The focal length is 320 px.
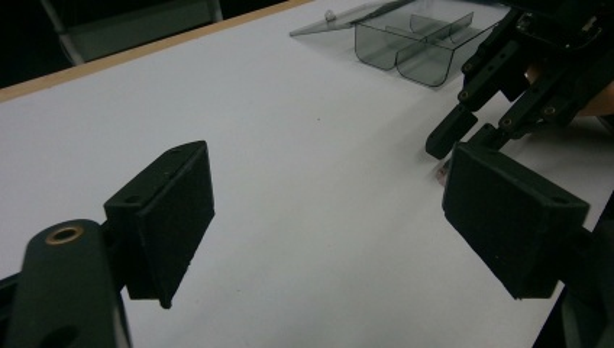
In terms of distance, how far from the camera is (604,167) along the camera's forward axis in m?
0.241

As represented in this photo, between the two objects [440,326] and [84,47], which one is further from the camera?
[84,47]

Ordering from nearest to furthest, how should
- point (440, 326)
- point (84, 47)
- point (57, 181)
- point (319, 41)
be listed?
point (440, 326)
point (57, 181)
point (319, 41)
point (84, 47)

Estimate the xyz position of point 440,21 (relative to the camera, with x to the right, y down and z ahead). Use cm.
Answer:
(18.7, -21.4, 43.6)

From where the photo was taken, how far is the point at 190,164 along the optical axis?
3.50 inches

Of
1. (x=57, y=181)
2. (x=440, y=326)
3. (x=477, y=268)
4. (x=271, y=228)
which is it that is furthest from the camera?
(x=57, y=181)

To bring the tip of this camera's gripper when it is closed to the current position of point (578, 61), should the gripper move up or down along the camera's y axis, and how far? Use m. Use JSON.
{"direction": "up", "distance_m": 0.061}

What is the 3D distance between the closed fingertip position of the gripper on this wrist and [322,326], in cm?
10.3

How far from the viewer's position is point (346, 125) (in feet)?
0.980

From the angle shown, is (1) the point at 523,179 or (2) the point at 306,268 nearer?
(1) the point at 523,179

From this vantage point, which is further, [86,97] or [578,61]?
[86,97]

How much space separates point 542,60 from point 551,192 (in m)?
0.185

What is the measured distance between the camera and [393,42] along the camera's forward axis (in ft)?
1.131

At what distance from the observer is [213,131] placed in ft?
0.995

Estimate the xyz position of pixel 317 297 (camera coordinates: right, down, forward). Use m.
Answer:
(0.006, 0.070, 0.177)

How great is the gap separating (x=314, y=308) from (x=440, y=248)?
0.286 ft

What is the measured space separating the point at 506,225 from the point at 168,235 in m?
0.086

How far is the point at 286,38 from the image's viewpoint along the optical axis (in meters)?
0.466

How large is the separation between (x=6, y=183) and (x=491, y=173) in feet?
1.152

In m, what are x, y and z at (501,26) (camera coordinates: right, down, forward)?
(0.138, -0.105, 0.221)

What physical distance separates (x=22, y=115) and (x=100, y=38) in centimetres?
141.0

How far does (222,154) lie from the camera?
0.908ft

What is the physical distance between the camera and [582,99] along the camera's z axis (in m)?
0.183

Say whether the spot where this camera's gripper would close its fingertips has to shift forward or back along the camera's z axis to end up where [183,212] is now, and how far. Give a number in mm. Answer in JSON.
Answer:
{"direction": "back", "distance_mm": 22}

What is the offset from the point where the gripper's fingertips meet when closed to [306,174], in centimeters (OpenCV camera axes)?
(-0.5, 0.5, 14.4)

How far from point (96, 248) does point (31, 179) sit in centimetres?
28.0

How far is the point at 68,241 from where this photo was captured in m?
0.065
